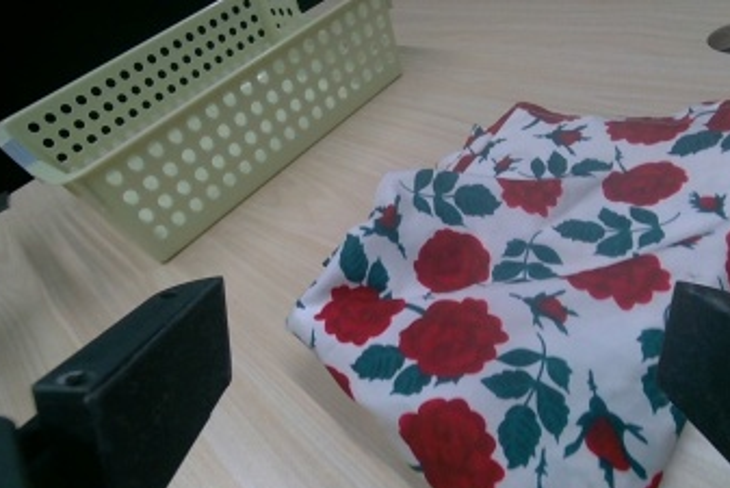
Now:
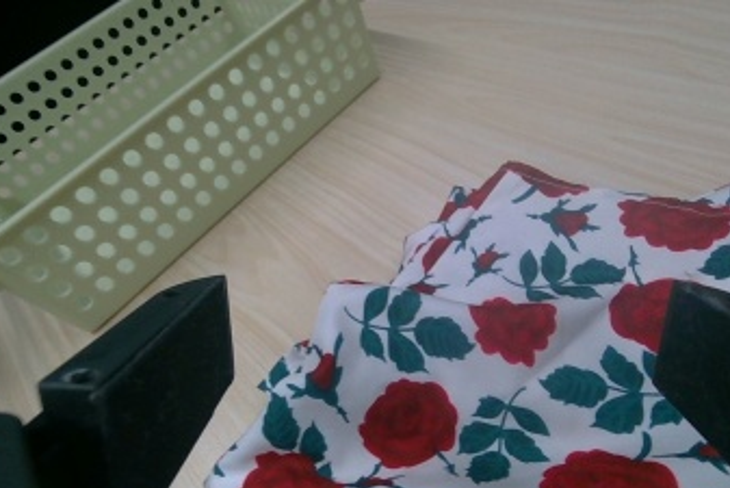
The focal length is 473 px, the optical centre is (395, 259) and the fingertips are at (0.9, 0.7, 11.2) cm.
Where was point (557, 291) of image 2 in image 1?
[562, 177]
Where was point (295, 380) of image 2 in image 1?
[366, 223]
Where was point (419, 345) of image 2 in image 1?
[457, 208]
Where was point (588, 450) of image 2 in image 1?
[592, 268]
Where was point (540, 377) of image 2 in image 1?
[553, 225]
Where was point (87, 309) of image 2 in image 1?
[164, 238]
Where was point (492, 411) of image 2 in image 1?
[517, 250]
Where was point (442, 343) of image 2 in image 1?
[476, 205]
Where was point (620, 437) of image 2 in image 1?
[616, 259]
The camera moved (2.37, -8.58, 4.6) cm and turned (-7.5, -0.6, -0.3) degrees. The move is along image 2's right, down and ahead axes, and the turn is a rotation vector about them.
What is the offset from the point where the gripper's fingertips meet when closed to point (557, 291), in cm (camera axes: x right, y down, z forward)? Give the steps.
Same point in image 1: (562, 177)
Lens distortion: small
Without the rotation = (562, 177) rotated by (7.5, 0.6, 0.3) degrees = (574, 112)
Parallax in y = 112 - 291 = -179 px
Pixels from centre = 112 - 259 = -147 px
Depth = (focal length * move down - pixels from centre * move ahead) / parallax = (473 * (-8.58) - (-147) * 4.6) / (-179) = (-4058.34 - (-676.2)) / (-179) = -3382.14 / (-179) = 18.9 cm
Right of the camera = (x - centre x) * depth / focal length = (557 - 395) * 18.9 / 473 = 6.5 cm
Down from the camera = (y - centre y) * depth / focal length = (291 - 259) * 18.9 / 473 = 1.3 cm
Offset = (right, down, depth) - fingertips = (6.5, 1.3, 18.9) - (0.9, 0.7, 11.2) = (5.6, 0.6, 7.7) cm
Would closing now pinch that exact spot? no
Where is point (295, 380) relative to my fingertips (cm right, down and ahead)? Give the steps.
Same point in image 1: (366, 223)
Lens distortion: small
Without the rotation = (366, 223) rotated by (7.5, 0.6, 0.3) degrees = (371, 160)
Parallax in y = 160 - 380 = -220 px
Pixels from centre = 160 - 259 = -99 px
Depth = (focal length * move down - pixels from centre * move ahead) / parallax = (473 * (-8.58) - (-99) * 4.6) / (-220) = (-4058.34 - (-455.4)) / (-220) = -3602.94 / (-220) = 16.4 cm
Right of the camera = (x - centre x) * depth / focal length = (295 - 395) * 16.4 / 473 = -3.5 cm
Down from the camera = (y - centre y) * depth / focal length = (380 - 259) * 16.4 / 473 = 4.2 cm
Offset = (right, down, depth) - fingertips = (-3.5, 4.2, 16.4) - (0.9, 0.7, 11.2) = (-4.4, 3.5, 5.2) cm
Would closing now pinch that exact spot? no
